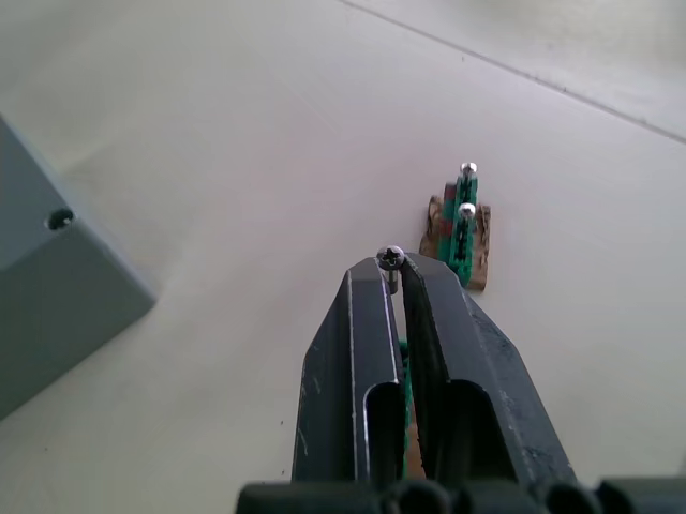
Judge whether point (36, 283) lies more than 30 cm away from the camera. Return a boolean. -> false
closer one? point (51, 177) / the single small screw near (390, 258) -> Going with the single small screw near (390, 258).
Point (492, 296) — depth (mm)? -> Close to 150 mm.
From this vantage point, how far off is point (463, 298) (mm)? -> I'd estimate 75 mm.
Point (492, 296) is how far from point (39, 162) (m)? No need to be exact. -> About 0.15 m apart.
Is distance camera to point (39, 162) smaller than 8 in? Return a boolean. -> true
